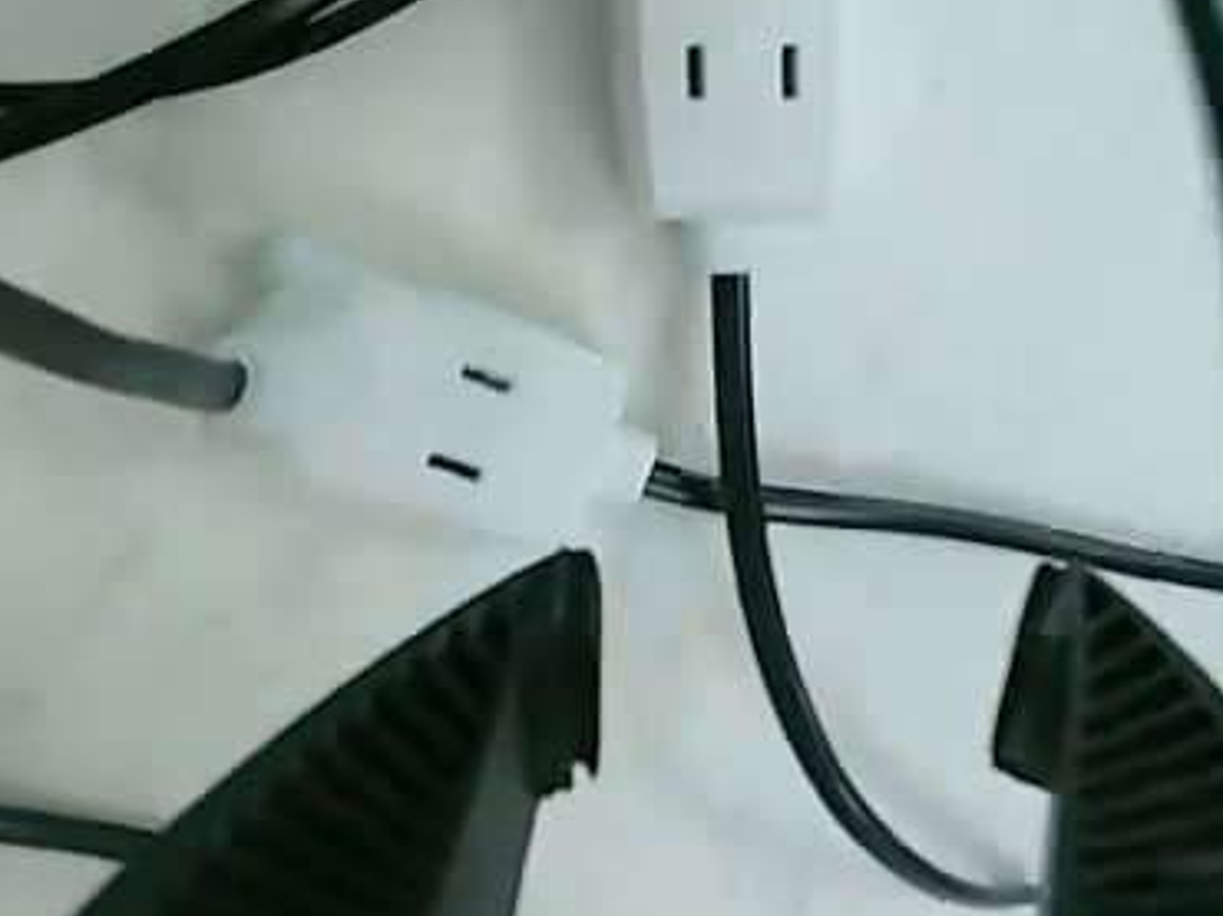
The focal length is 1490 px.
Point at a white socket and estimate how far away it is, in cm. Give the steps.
Position in the image: (732, 41)
Edge pixels: (613, 28), (834, 28)
Size in pixels = 834 - 613 = 221 px
Physical size: about 3.0 cm
Depth = focal length * physical size / size in pixels = 1490 * 3.0 / 221 = 20.2 cm
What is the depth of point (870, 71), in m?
0.218
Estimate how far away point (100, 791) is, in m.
0.208
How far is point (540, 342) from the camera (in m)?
0.196
